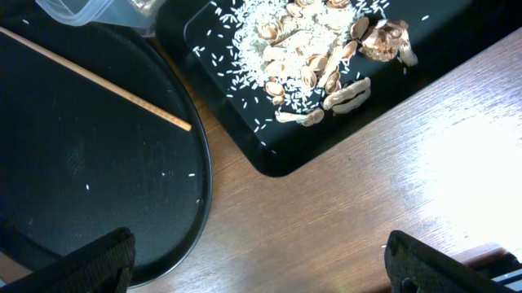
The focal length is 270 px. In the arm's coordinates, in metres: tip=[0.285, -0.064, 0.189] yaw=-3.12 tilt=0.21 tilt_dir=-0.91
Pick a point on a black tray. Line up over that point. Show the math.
Black tray: at (468, 24)
Where the gripper would land: (282, 132)
Gap right in the image ≈ 0.161 m
Gap up in the image ≈ 0.103 m
Image right, in the arm's axes = (cos(yaw), sin(yaw)) = (cos(-3.12), sin(-3.12)) = (-1.000, -0.022)
Image up, in the arm's axes = (-sin(yaw), cos(yaw)) = (0.022, -1.000)
Move = gap right × image right + gap up × image up = 0.161 × (-1.000, -0.022) + 0.103 × (0.022, -1.000) = (-0.159, -0.107) m
Target = tip + move = (0.285, -0.064) + (-0.159, -0.107) = (0.126, -0.171) m
Distance to move = √((-0.159)² + (-0.107)²) = 0.192 m
Lined up before the move (within 0.02 m)? 0.192 ≥ 0.02, so no
